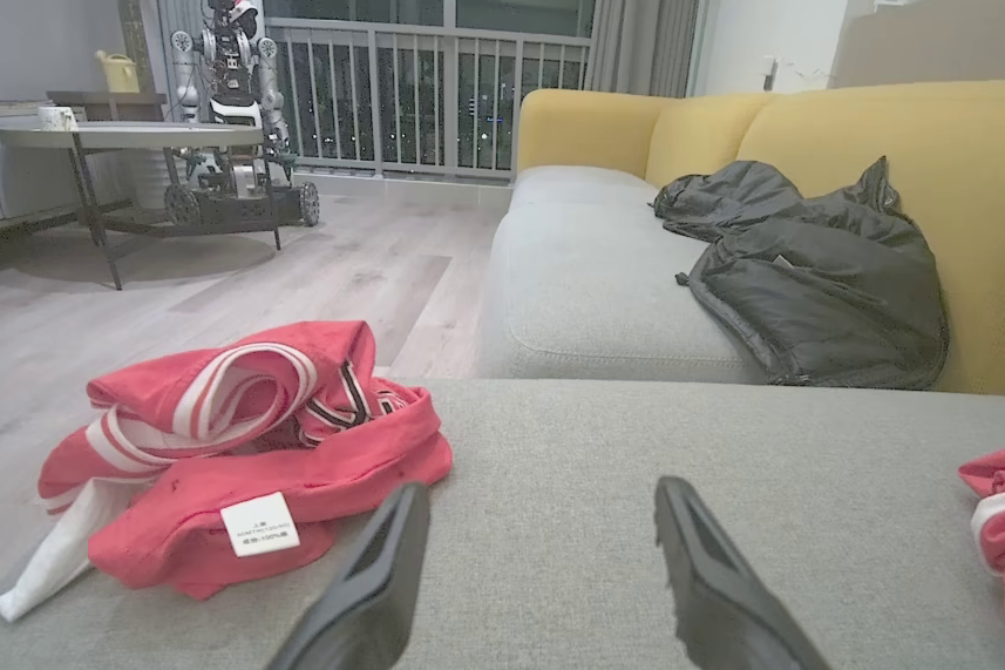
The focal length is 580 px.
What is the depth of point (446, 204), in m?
3.43
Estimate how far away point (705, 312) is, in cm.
73.8
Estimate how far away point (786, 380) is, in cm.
61.6
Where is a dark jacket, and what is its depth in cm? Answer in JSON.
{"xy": [816, 279], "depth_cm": 68.0}
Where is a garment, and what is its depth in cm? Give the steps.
Position in the image: (259, 418)
Endpoints: (51, 511), (435, 413)
Apparent span = sqrt((435 - 51)^2 + (511 - 413)^2) = 396 px
Real span ≈ 20.6 cm
Depth = focal length * real span / apparent span = 580 * 20.6 / 396 = 30.2 cm
